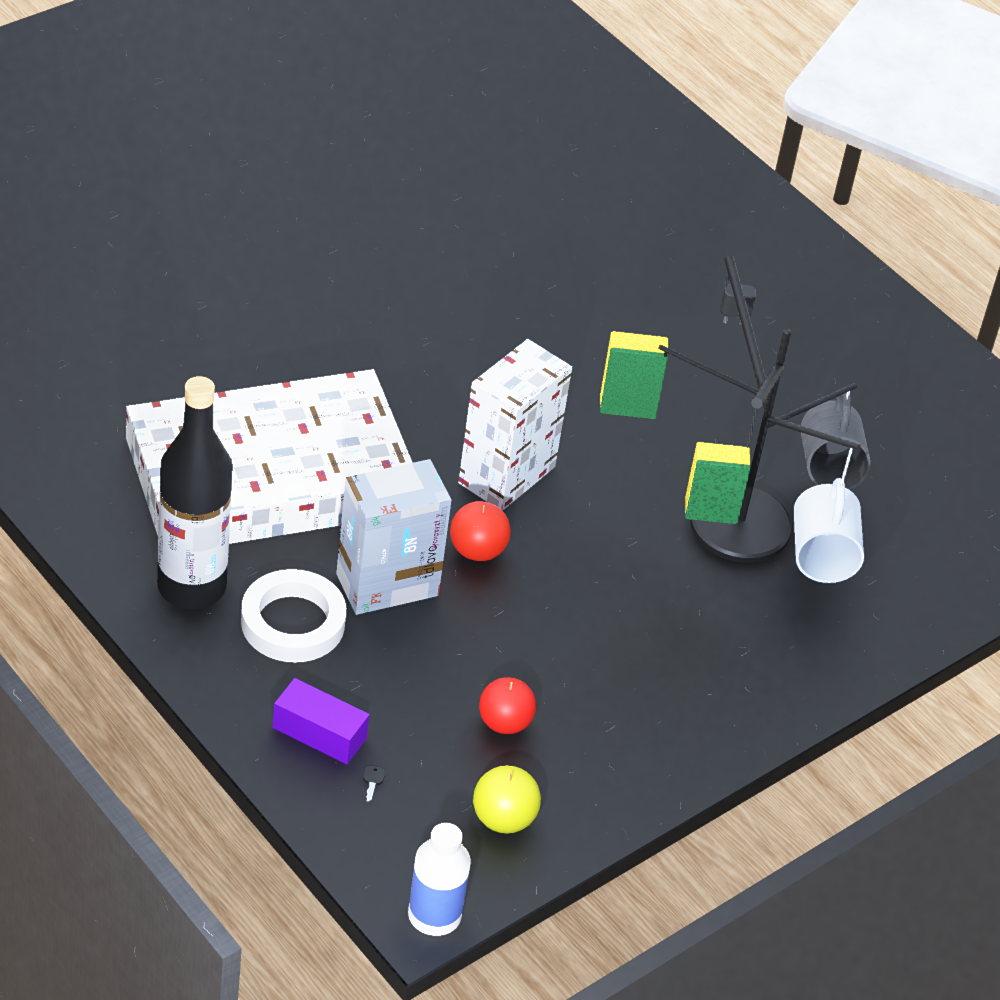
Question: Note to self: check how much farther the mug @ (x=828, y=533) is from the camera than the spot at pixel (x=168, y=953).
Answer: 0.53 m.

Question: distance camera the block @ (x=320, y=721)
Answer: 2.93 m.

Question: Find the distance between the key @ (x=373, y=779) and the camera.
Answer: 2.93 m.

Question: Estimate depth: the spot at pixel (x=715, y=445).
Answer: 3.02 m.

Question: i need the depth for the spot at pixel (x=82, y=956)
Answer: 2.77 m.

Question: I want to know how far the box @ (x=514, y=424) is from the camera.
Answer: 3.12 m.

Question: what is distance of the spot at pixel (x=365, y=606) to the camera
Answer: 3.09 m.

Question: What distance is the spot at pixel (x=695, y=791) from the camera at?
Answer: 2.97 m.

